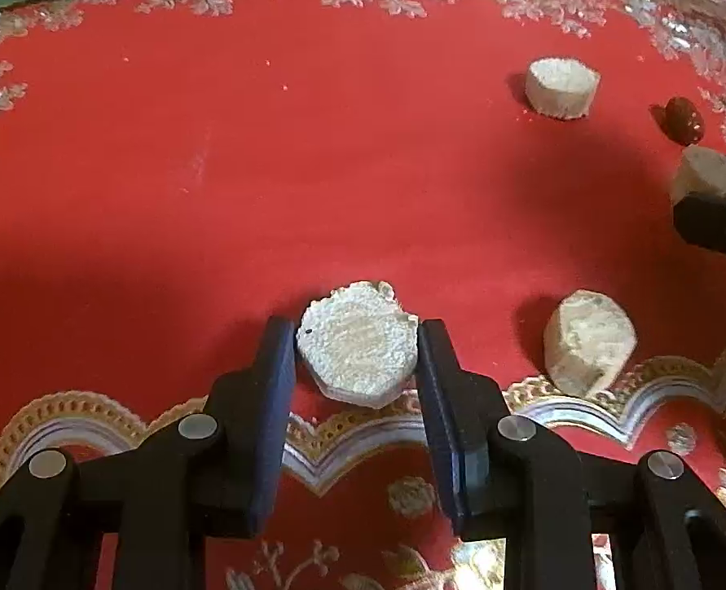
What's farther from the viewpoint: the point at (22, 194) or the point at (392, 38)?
point at (392, 38)
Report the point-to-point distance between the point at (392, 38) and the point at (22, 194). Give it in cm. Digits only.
18.6
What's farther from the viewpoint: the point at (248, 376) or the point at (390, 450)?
point at (390, 450)
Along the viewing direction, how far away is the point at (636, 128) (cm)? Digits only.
21.0
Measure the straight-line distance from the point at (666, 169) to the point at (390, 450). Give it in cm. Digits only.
17.9
